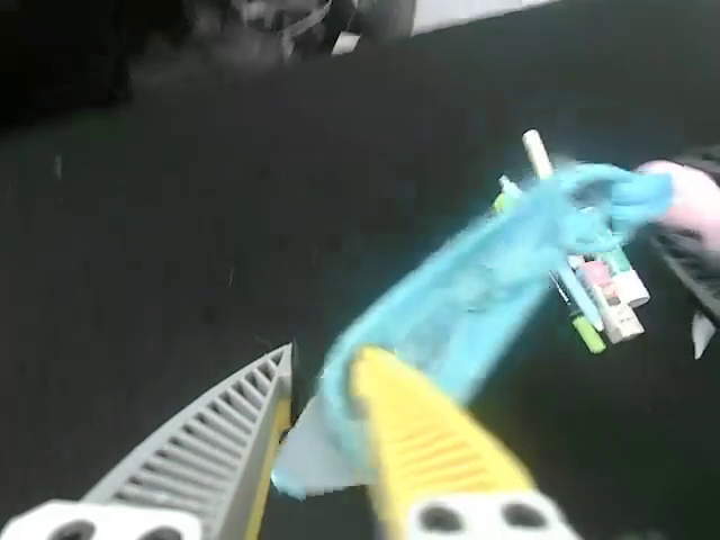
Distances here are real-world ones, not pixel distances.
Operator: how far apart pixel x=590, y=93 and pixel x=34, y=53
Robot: 0.511 m
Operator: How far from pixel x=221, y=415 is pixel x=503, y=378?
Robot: 0.277 m
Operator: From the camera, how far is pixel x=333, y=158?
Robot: 0.440 m
